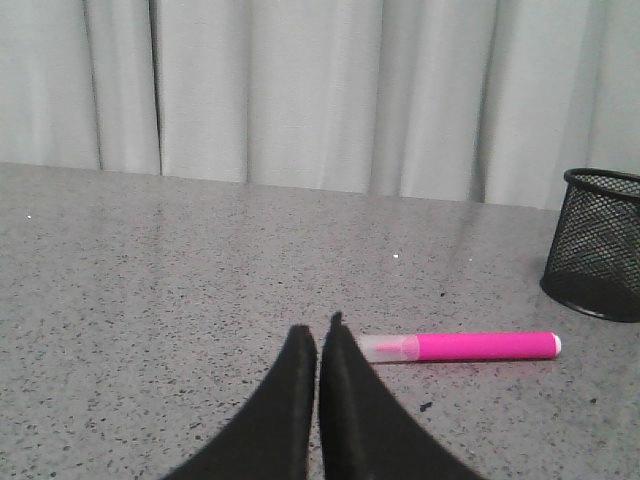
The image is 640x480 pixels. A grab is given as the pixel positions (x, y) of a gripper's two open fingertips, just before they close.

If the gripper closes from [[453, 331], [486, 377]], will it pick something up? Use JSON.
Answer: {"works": true}

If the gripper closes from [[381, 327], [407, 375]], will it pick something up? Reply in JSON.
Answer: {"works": false, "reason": "off_balance"}

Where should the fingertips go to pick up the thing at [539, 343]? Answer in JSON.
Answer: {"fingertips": [[449, 331], [484, 378]]}

